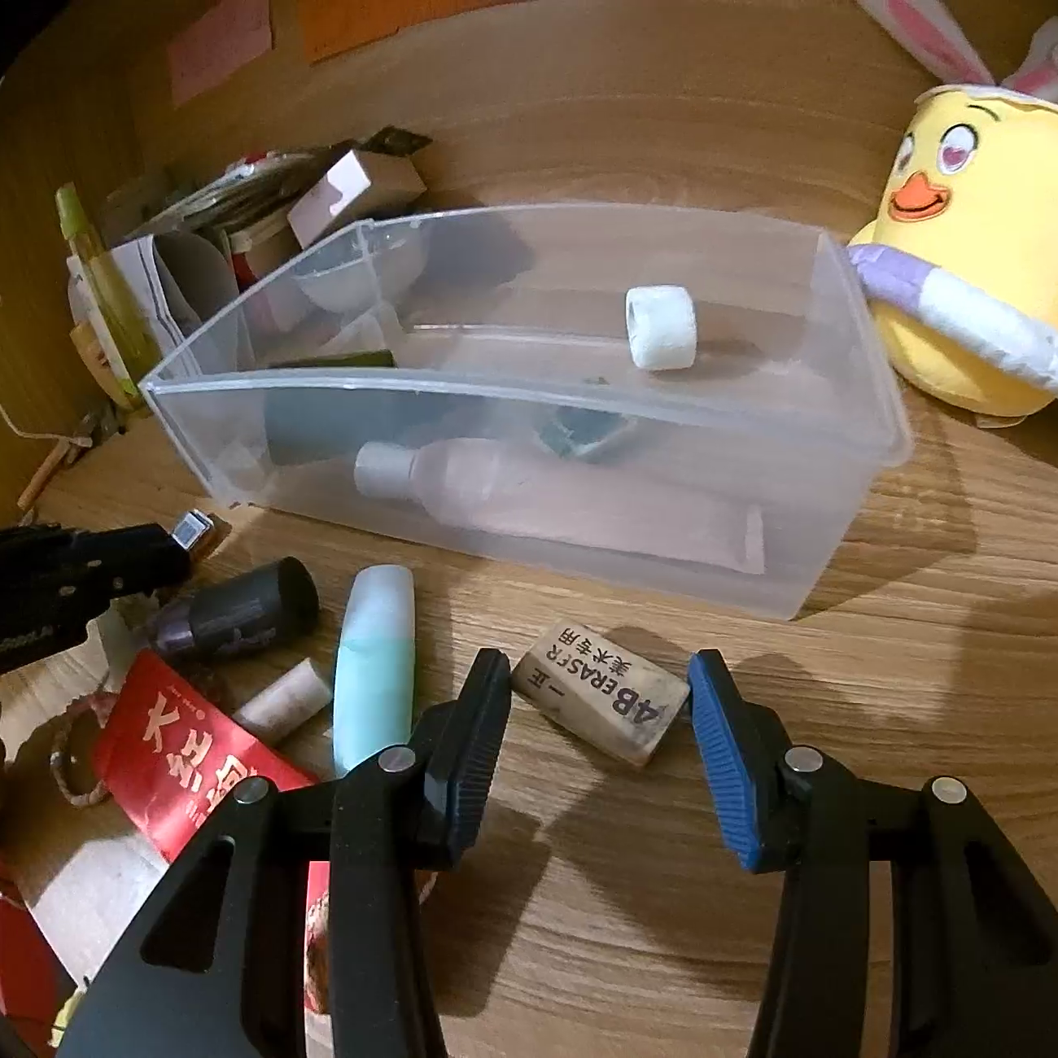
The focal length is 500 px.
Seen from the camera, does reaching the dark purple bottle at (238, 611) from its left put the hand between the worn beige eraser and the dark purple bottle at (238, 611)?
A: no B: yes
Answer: A
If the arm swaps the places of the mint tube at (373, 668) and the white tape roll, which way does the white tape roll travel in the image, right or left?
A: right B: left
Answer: B
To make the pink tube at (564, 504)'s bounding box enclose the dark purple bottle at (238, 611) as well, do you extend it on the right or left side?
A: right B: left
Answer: B
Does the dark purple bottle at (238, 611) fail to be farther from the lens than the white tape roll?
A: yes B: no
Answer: A
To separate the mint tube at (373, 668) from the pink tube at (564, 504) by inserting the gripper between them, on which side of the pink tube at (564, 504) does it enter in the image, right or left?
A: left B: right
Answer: A
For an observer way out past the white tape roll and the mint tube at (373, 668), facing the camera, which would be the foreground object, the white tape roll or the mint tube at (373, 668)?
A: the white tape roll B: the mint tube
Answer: A
